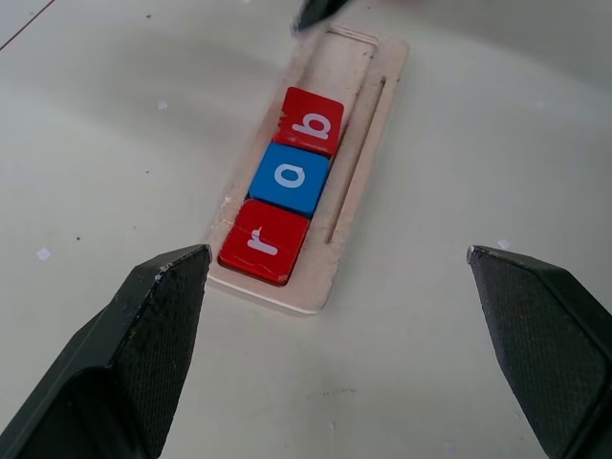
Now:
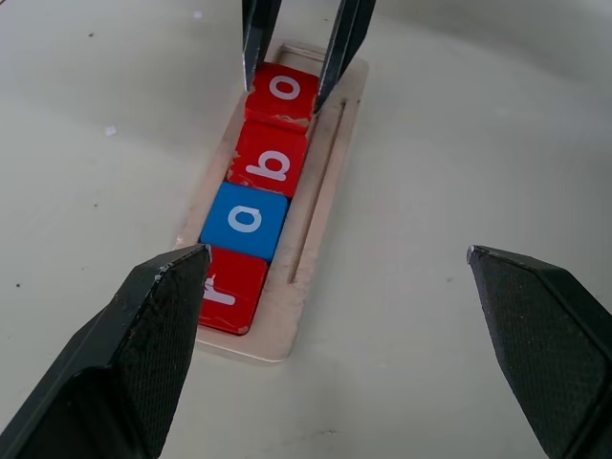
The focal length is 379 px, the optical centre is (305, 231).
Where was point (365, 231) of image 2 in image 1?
[399, 201]
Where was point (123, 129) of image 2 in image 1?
[176, 94]
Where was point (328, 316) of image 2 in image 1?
[361, 275]
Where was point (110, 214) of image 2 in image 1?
[161, 170]
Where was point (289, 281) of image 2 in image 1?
[326, 242]
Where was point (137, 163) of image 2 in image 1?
[187, 125]
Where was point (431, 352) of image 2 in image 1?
[458, 316]
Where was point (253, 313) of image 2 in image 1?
[292, 265]
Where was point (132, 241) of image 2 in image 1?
[181, 195]
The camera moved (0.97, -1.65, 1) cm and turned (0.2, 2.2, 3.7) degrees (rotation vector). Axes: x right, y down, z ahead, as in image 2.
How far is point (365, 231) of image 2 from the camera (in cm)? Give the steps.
Same point in image 1: (399, 201)
Lens distortion: small
Corrected for the turn = (399, 201) rotated by (-0.2, -2.2, -3.7) degrees = (382, 197)
Shift in y = 197 − 231 = -34 px
Pixels from centre = 197 − 231 = -34 px
Depth = (focal length × move down − pixels from centre × move ahead) ÷ shift = (379 × (-1.65) − (-34) × 1) ÷ (-34) = (-625.35 − (-34)) ÷ (-34) = -591.35 ÷ (-34) = 17.4 cm
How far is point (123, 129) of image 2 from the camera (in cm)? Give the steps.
Same point in image 1: (176, 94)
Lens distortion: small
Corrected for the turn = (176, 94) rotated by (-0.2, -2.2, -3.7) degrees = (151, 103)
Shift in x = 151 − 123 = 28 px
Pixels from centre = 151 − 305 = -154 px
Depth = (focal length × move right − pixels from centre × move ahead) ÷ shift = (379 × 0.97 − (-154) × 1) ÷ 28 = (367.63 − (-154)) ÷ 28 = 521.63 ÷ 28 = 18.6 cm
